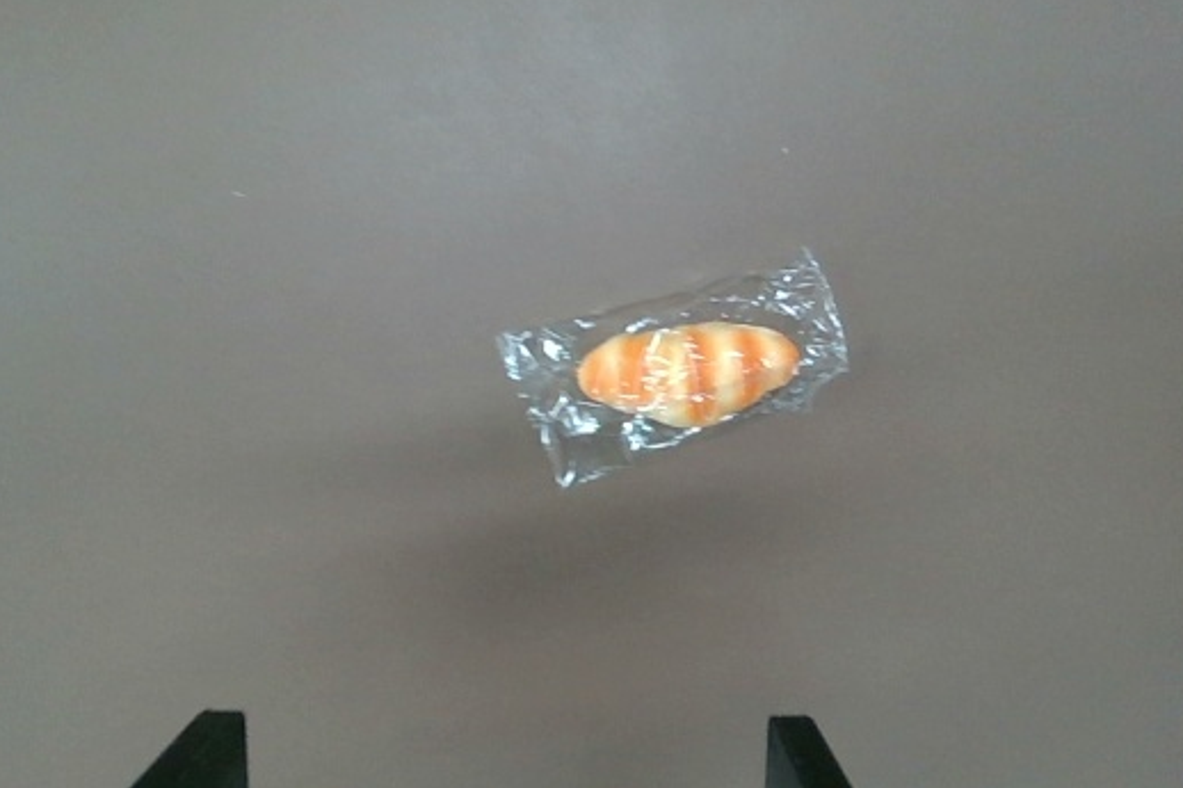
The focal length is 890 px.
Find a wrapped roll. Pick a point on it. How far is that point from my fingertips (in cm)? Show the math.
Where the fingertips would meet: pixel (500, 684), depth ≈ 16.3 cm
Wrapped roll: pixel (679, 373), depth ≈ 53.2 cm
Forward = object depth - fingertip depth = 53.2 - 16.3 = 36.9 cm
Right of the fingertips ≈ 8.0 cm
Down from the fingertips ≈ -6.8 cm
Total distance = √(forward² + right² + down²) = √(36.9² + 8.0² + (-6.8)²) = 38.4 cm
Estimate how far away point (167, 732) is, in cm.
60.2
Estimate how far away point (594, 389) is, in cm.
55.3
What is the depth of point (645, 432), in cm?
55.8
